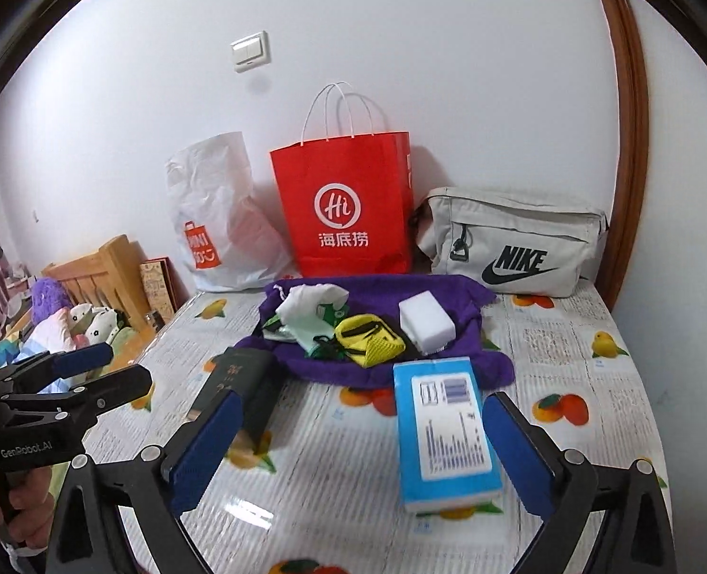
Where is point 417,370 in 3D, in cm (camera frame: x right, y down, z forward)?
(6.9, 9.0, 30.1)

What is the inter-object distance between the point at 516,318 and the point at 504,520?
12.72 inches

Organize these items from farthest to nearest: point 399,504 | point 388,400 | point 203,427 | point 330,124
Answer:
point 330,124 → point 388,400 → point 399,504 → point 203,427

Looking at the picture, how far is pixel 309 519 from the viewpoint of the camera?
222 millimetres

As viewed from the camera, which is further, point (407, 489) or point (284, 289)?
point (284, 289)

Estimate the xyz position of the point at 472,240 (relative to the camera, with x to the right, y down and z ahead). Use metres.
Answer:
(0.200, -0.082, 0.464)

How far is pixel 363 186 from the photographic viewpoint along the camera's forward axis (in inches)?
18.59

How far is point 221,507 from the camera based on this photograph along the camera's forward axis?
0.232 metres

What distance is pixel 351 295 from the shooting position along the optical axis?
526 mm

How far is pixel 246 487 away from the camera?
10.08 inches

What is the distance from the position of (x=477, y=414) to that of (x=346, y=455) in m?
0.150

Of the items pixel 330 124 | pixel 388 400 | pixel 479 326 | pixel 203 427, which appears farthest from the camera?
pixel 330 124

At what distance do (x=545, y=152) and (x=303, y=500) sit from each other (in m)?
0.703

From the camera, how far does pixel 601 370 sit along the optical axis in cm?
30.2

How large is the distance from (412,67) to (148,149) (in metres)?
0.745

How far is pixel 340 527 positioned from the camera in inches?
8.38

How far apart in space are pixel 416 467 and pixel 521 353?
0.254 metres

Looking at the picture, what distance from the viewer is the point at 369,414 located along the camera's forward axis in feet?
1.074

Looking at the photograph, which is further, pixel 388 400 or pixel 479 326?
pixel 479 326

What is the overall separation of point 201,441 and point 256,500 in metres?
0.253

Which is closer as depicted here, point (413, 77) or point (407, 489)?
point (407, 489)

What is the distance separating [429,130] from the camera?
504 millimetres

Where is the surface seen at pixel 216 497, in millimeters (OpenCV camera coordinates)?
(-160, 236, 242)
